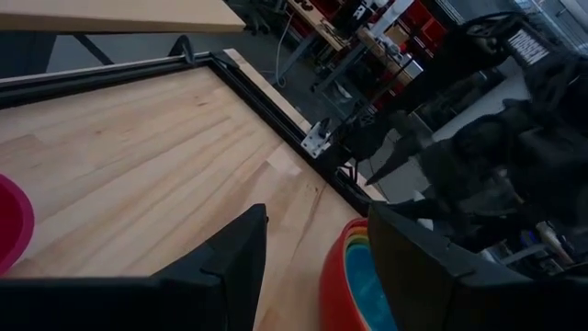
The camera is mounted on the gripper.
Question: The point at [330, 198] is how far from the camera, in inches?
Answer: Estimated at 27 in.

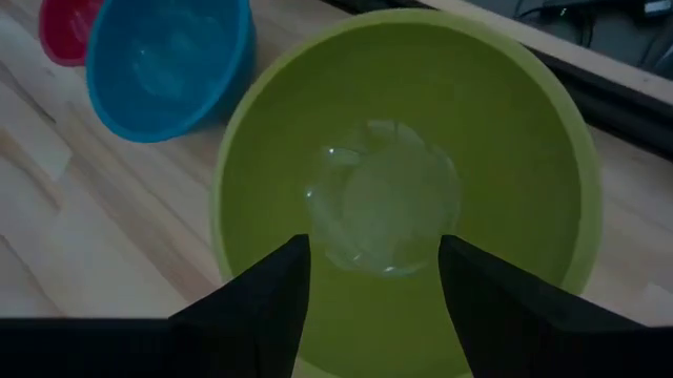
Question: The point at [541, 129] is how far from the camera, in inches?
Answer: Estimated at 6 in.

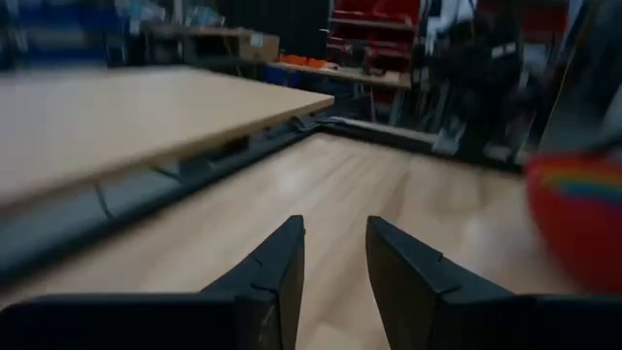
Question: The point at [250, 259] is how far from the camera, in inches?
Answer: Estimated at 3 in.

